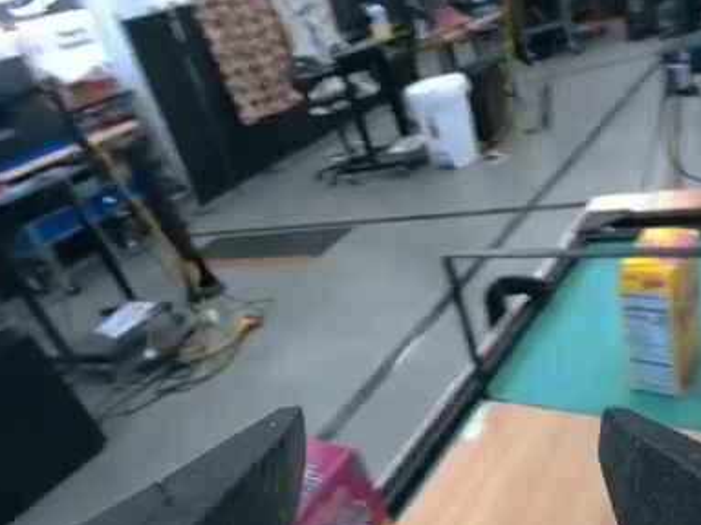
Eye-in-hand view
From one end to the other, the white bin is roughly 0.60 meters.
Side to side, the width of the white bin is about 0.38 meters.
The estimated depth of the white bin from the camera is 4.12 meters.
